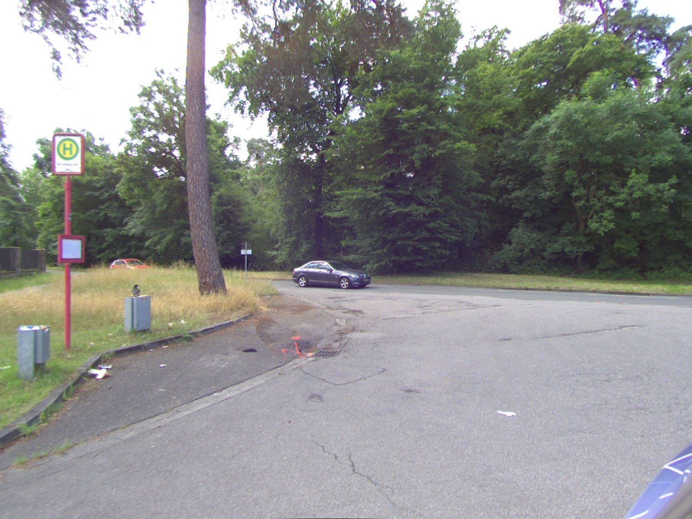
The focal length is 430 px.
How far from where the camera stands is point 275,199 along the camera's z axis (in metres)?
35.8

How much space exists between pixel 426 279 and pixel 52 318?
20256 mm

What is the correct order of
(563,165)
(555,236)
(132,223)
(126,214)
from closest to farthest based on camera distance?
(563,165)
(555,236)
(132,223)
(126,214)

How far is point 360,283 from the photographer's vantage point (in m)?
21.7

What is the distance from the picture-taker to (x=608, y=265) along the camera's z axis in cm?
2818

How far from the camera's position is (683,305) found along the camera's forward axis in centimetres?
1334

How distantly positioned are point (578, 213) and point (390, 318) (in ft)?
83.2

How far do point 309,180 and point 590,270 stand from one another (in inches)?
810

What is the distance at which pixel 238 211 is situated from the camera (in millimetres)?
40809

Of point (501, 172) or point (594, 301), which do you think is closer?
point (594, 301)

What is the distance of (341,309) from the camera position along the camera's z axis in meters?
14.7

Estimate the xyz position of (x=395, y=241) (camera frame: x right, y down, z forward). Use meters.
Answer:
(3.34, -1.16, 28.89)

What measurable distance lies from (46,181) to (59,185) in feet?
10.2

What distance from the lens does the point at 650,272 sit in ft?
95.0

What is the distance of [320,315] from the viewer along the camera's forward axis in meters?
12.5

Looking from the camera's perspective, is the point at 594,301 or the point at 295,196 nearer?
the point at 594,301

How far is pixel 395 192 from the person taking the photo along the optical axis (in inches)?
1054

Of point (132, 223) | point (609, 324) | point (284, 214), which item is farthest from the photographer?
point (132, 223)

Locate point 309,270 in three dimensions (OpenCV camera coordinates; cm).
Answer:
(-193, 56, 2280)

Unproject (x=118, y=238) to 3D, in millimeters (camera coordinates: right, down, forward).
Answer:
(-27985, -2476, 51948)

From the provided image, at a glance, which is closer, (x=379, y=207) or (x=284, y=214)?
(x=379, y=207)

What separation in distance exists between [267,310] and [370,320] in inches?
129

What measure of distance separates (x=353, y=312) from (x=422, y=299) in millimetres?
3821
